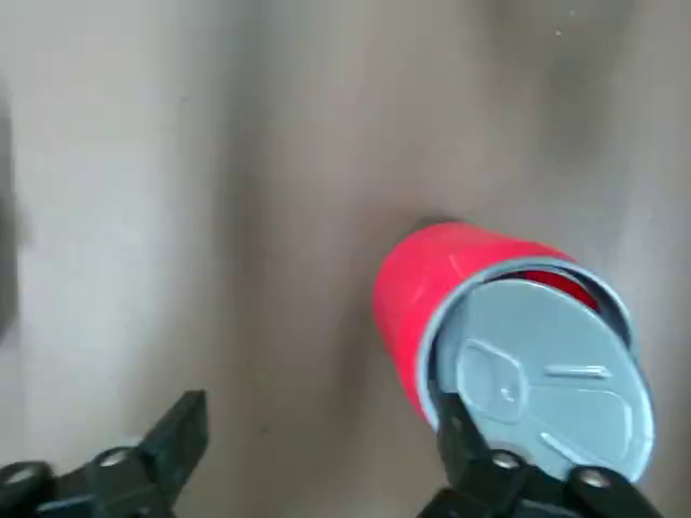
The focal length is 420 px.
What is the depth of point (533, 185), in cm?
49.1
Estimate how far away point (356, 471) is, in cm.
54.1
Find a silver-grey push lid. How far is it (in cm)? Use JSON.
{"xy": [551, 385], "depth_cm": 31.5}
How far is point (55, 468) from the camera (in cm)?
51.9
